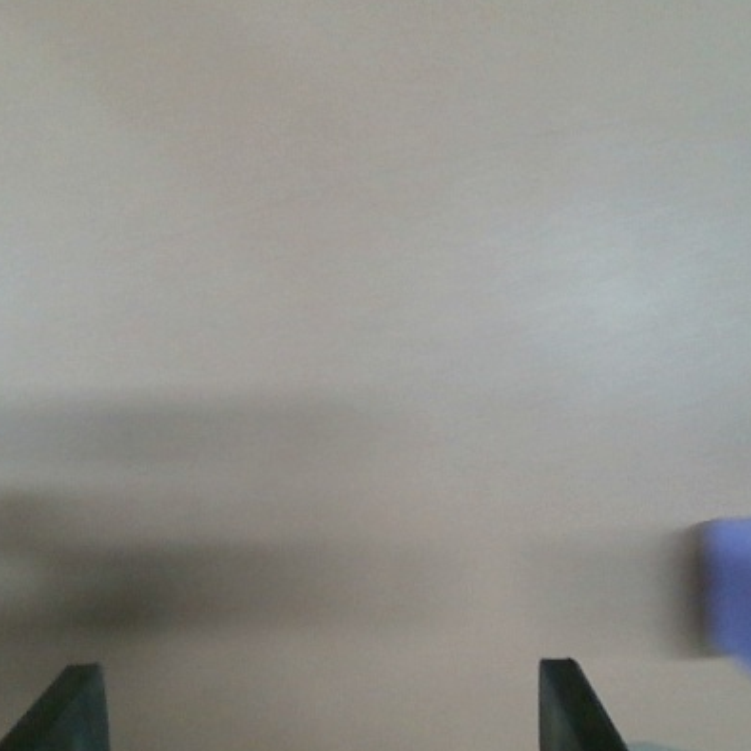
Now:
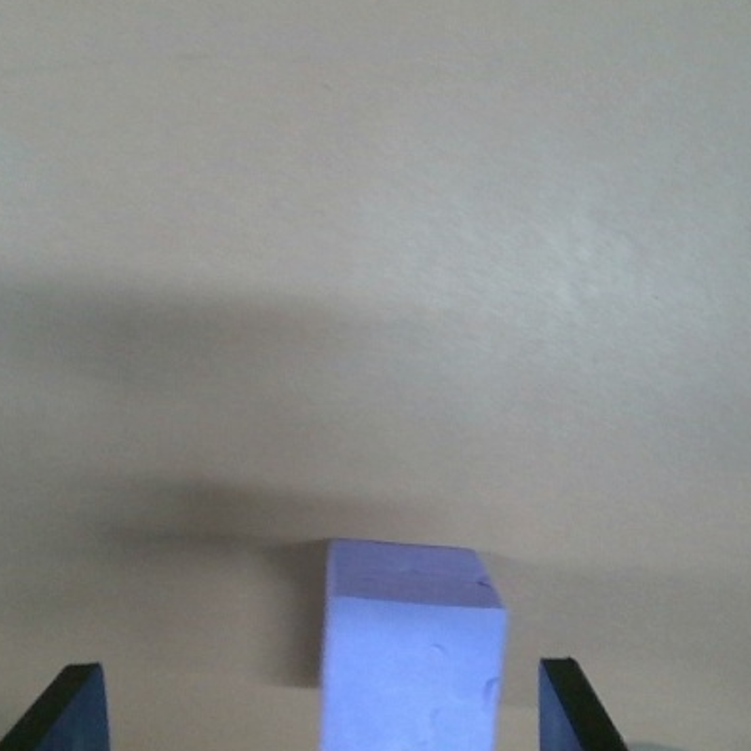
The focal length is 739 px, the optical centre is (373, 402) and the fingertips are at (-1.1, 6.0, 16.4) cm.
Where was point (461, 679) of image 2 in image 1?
out of view
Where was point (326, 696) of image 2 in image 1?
out of view
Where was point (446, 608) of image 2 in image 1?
out of view
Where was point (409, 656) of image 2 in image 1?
out of view
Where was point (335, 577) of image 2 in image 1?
[734, 549]
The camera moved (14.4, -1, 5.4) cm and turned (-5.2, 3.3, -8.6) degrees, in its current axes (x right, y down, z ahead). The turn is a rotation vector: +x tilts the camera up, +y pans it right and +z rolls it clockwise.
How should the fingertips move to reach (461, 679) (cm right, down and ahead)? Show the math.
Match in image 1: out of view, so can't triangulate
Depth ≈ 24.9 cm
Right of the camera = (x − centre x) × depth / focal length = (461 − 373) × 24.9 / 739 = 3.0 cm
Down from the camera = (y − centre y) × depth / focal length = (679 − 402) × 24.9 / 739 = 9.3 cm
Offset = (right, down, depth) − fingertips = (3.0, 9.3, 24.9) − (-1.1, 6.0, 16.4) = (4.1, 3.3, 8.5) cm
Between the fingers? no
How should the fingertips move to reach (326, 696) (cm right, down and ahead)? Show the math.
Match in image 1: out of view, so can't triangulate
Depth ≈ 24.9 cm
Right of the camera = (x − centre x) × depth / focal length = (326 − 373) × 24.9 / 739 = -1.6 cm
Down from the camera = (y − centre y) × depth / focal length = (696 − 402) × 24.9 / 739 = 9.9 cm
Offset = (right, down, depth) − fingertips = (-1.6, 9.9, 24.9) − (-1.1, 6.0, 16.4) = (-0.5, 3.9, 8.5) cm
Between the fingers? no
